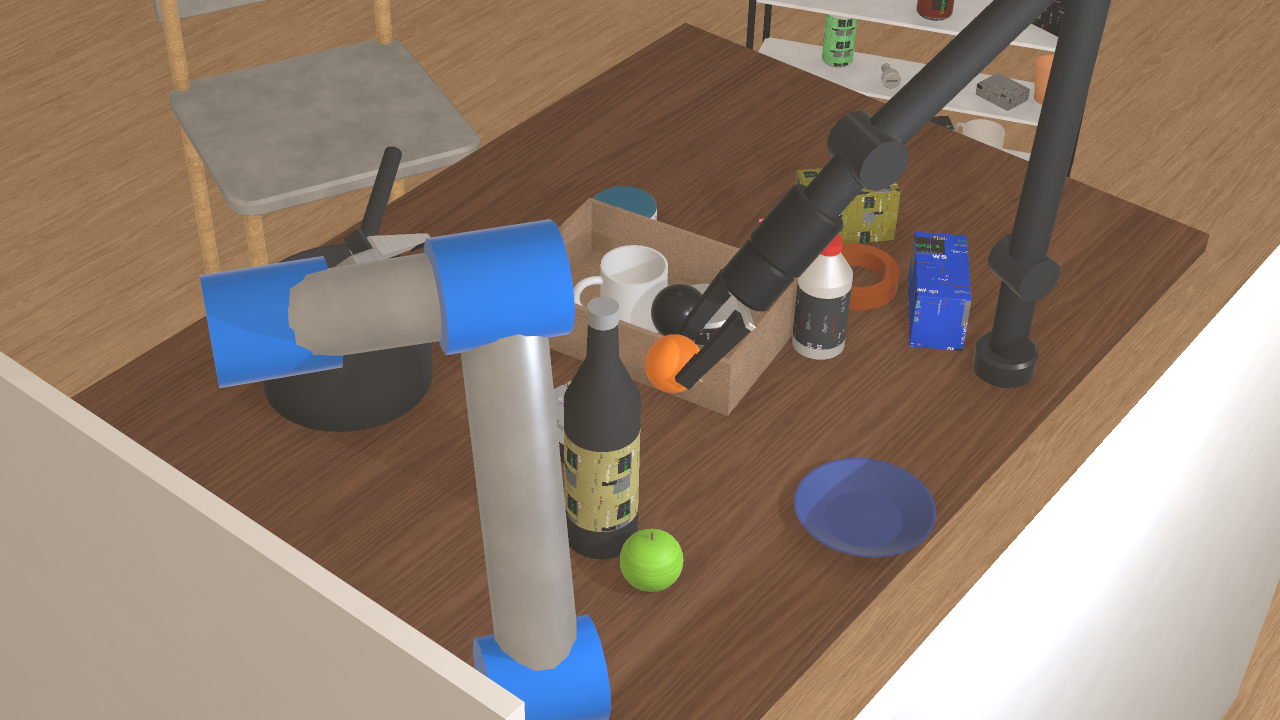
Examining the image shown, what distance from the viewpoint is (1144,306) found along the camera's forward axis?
2179 millimetres

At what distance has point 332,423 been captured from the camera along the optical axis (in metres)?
1.947

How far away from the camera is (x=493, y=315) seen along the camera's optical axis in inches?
54.33

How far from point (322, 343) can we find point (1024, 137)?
2.734 m

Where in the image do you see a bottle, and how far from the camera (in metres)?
[823,304], 2.018 metres

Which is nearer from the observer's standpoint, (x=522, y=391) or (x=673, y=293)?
(x=522, y=391)

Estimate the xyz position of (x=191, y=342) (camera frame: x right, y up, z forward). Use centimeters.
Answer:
(-52.8, 2.1, 207.0)

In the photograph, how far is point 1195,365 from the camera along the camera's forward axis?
153.9cm

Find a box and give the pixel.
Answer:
(939, 291)

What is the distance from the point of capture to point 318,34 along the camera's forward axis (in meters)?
4.172

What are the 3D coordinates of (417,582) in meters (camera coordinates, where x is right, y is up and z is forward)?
(-0.226, -0.226, 1.783)

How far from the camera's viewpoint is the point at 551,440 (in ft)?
4.773

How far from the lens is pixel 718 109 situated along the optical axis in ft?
8.188

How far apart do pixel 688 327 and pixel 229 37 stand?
265.5 cm

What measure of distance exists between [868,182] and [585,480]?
1.322 feet

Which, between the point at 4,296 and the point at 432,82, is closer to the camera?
the point at 432,82

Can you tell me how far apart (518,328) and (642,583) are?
443 millimetres

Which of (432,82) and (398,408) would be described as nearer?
(398,408)

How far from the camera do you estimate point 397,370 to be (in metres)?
1.932
